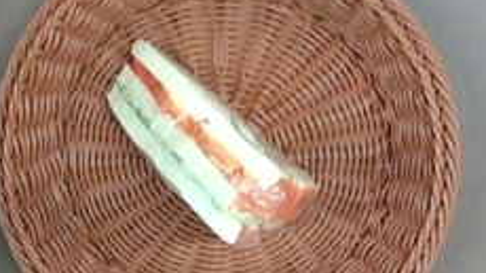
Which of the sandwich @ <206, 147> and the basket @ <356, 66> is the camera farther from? The basket.
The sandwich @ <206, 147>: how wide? ~6 cm.
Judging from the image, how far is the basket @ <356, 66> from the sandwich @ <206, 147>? ~14 cm.
